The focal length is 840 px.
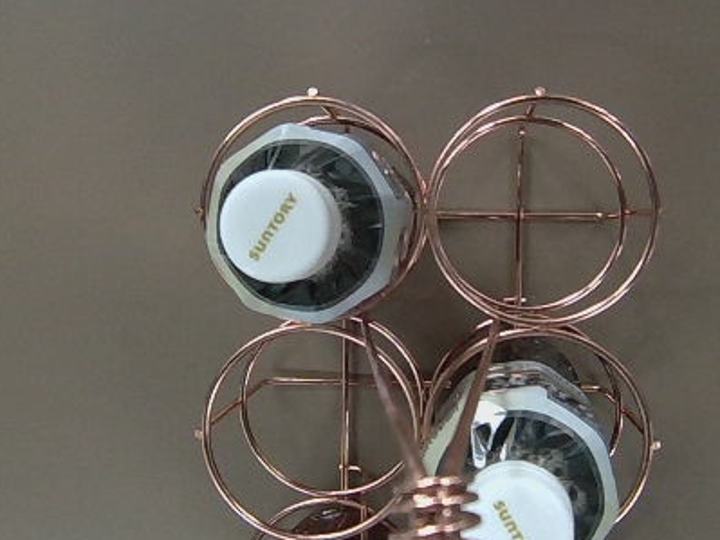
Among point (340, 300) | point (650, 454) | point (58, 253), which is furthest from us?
point (58, 253)

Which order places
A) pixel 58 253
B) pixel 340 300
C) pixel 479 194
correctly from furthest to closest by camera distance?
pixel 58 253
pixel 479 194
pixel 340 300

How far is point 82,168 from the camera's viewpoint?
45.4 cm

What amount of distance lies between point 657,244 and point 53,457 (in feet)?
1.118

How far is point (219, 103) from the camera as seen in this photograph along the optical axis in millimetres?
443

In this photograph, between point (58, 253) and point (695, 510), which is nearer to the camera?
point (695, 510)

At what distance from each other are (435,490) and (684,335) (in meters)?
0.256

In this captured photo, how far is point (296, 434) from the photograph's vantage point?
0.445m

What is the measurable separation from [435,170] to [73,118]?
198 millimetres

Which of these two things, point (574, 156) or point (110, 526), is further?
point (110, 526)

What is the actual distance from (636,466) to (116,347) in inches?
11.00

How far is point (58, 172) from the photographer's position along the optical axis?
0.456 meters

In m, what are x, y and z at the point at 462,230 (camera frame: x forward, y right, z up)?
(0.429, 0.053, 0.020)

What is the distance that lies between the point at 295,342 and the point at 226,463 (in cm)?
7.6

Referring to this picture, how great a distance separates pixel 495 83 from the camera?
1.388 ft

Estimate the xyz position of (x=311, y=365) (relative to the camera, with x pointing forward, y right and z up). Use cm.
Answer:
(44.2, -2.6, -5.0)

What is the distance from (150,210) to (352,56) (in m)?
0.134

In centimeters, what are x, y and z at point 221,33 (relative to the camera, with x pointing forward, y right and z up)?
(44.1, -7.2, 12.3)

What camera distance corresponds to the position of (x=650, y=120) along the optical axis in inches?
16.27

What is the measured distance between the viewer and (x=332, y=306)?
25.5 centimetres

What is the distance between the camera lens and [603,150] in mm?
415

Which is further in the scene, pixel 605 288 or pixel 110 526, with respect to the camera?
pixel 110 526

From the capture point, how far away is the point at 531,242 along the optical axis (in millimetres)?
424
